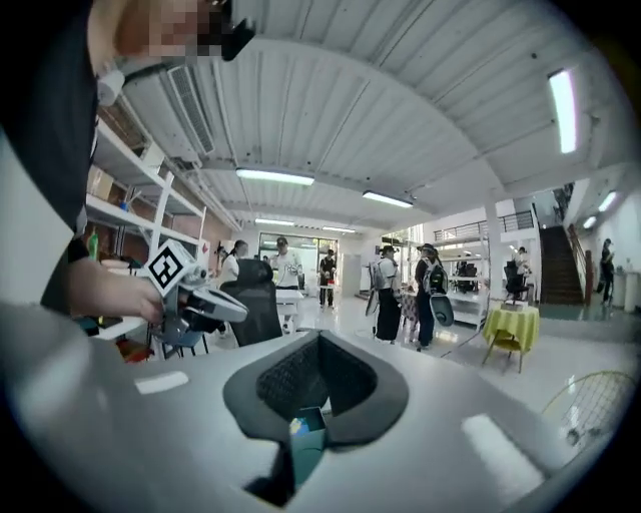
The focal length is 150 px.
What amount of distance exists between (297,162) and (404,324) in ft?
11.785

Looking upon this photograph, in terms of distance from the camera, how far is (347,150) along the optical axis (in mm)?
1989

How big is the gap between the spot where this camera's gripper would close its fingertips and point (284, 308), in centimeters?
195.2

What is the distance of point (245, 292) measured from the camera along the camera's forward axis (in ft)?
2.830

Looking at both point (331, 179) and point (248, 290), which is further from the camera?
point (331, 179)

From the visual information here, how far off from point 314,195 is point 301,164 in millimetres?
1142

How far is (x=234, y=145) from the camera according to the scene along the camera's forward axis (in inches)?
70.91

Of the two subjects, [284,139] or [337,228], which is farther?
[337,228]

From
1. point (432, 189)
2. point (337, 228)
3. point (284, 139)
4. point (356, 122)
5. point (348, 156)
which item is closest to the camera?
point (356, 122)

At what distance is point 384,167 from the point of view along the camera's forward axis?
7.471 feet

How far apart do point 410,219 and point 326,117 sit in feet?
12.662

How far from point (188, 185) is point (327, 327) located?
3.780m

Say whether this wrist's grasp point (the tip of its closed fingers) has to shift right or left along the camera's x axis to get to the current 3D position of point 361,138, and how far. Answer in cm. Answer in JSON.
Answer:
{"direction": "right", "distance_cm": 55.9}

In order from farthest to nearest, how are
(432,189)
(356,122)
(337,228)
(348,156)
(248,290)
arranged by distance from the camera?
(337,228) > (432,189) > (348,156) > (356,122) > (248,290)

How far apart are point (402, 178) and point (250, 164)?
2.773 meters

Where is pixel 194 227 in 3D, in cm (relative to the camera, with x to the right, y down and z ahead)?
(-259.2, -59.6, 256.5)

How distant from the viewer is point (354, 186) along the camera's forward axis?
108.69 inches

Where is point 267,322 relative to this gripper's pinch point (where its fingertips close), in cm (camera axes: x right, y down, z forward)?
(-36.2, 40.4, 87.4)

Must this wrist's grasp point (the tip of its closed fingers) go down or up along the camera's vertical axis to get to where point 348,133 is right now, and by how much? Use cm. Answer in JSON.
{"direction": "up", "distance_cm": 167.8}

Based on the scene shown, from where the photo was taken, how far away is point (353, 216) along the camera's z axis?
4.566 metres

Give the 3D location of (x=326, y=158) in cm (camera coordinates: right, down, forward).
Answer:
(8.6, -158.8, 219.9)

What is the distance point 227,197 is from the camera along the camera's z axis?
11.488 ft

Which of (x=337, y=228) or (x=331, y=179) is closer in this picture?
(x=331, y=179)

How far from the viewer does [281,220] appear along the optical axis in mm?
4347

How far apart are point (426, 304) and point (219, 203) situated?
14.159 feet

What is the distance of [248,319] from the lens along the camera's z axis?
820mm

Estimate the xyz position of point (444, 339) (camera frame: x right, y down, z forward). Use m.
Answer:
(2.037, 1.359, 1.902)
